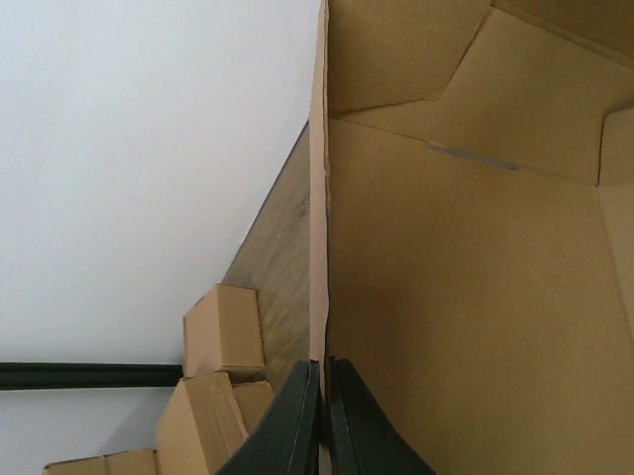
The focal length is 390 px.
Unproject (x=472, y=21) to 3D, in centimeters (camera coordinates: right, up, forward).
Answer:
(6.0, 8.7, 15.2)

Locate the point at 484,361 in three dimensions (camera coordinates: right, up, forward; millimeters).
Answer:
(64, -47, 150)

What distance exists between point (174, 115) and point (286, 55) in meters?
0.166

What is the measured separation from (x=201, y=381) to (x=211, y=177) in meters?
0.280

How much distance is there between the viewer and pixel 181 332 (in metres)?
0.700

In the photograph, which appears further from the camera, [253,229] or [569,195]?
[253,229]

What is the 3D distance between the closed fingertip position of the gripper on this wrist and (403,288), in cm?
6.1

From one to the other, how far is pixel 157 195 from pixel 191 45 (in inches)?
7.96

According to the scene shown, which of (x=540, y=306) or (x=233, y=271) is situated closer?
(x=540, y=306)

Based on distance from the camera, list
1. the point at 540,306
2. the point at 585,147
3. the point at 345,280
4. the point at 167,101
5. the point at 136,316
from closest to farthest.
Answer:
the point at 345,280, the point at 540,306, the point at 585,147, the point at 167,101, the point at 136,316

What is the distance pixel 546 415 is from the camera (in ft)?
0.519

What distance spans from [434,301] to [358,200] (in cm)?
4.8

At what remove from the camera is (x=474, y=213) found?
0.163 m

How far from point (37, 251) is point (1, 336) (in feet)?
0.510

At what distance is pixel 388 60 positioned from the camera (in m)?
0.145

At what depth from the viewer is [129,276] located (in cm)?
58.8

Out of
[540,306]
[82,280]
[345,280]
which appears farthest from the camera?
[82,280]

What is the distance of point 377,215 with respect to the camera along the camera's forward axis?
5.88 inches

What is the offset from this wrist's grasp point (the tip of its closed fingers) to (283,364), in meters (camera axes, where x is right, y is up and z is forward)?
(-0.046, -0.115, 0.375)

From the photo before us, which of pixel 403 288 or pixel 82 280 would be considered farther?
pixel 82 280

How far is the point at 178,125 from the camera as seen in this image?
0.500m

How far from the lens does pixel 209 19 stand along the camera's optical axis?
45.0cm

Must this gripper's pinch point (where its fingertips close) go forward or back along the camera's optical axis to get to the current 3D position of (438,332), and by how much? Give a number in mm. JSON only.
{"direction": "forward", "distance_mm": 50}

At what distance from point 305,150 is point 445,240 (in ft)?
1.318

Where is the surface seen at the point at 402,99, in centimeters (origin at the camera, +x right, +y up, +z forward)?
(3.3, 5.7, 15.7)

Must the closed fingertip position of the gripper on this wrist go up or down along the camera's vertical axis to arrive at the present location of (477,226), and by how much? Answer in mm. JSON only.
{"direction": "up", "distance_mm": 41}

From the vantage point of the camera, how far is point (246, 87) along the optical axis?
1.680 feet
